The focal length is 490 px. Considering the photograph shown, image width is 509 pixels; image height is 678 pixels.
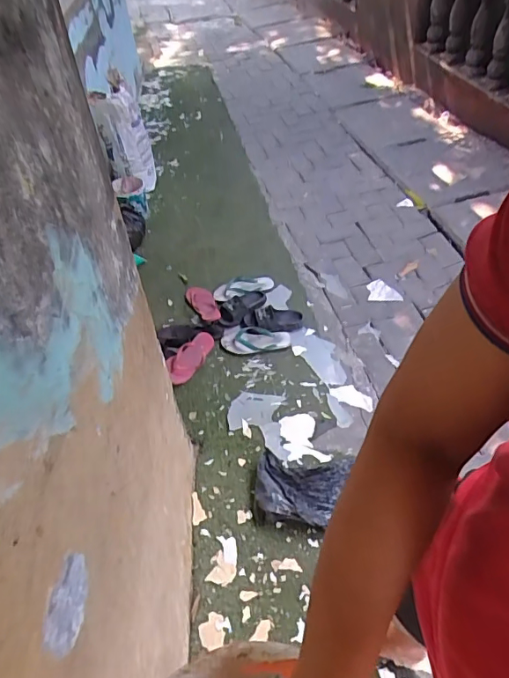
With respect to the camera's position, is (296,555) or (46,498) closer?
(46,498)

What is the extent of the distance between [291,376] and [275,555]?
616 mm

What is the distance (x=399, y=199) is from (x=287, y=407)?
150.1 centimetres

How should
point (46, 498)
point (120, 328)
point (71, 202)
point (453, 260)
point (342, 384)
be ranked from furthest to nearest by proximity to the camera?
point (453, 260), point (342, 384), point (120, 328), point (71, 202), point (46, 498)

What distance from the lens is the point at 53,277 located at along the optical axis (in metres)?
0.571

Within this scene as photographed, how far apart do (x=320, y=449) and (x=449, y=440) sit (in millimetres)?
1206

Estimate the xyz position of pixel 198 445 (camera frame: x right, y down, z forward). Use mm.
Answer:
(-175, 333, 1539)

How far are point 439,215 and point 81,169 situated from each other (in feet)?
6.946

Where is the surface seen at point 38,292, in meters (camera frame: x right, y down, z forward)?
(-0.233, -0.050, 0.529)

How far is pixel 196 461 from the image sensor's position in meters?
1.509

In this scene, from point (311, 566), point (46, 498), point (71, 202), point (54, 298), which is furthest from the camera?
point (311, 566)

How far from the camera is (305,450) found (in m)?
1.518

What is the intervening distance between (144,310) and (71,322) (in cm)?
41.7

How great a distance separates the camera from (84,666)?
56.1 cm

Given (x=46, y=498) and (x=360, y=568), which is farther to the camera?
(x=46, y=498)

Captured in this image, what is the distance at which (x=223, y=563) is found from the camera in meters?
1.297

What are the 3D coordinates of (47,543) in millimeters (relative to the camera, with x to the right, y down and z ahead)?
(-210, 208, 499)

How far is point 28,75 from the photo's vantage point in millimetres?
580

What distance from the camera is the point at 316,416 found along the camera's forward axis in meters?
1.597

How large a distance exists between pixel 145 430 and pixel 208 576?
1.775ft

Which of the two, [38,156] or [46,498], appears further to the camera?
[38,156]

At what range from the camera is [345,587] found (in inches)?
14.18

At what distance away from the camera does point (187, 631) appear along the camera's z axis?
1.165 metres
